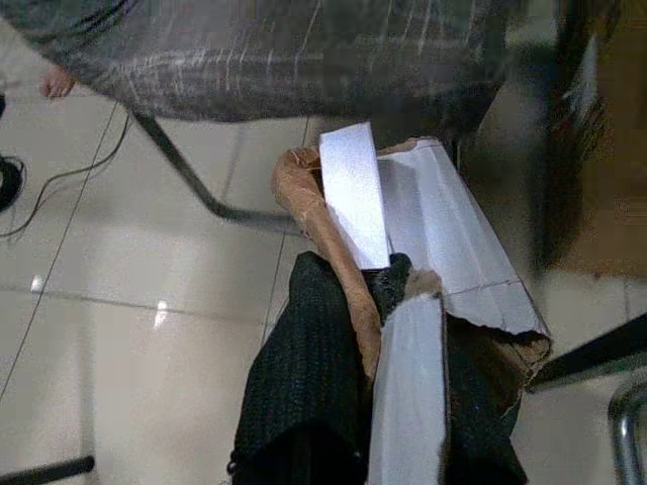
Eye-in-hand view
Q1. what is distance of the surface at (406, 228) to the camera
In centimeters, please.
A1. It's 11.1 centimeters away.

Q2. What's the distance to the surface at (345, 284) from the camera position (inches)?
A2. Depth: 3.0 inches.

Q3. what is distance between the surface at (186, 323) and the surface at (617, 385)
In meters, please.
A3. Best guess: 0.727 meters.

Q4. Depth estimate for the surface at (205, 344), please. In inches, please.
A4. About 30.5 inches.

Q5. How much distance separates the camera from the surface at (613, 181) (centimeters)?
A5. About 40.8 centimeters.

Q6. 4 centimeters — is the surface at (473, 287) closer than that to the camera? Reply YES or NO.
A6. NO

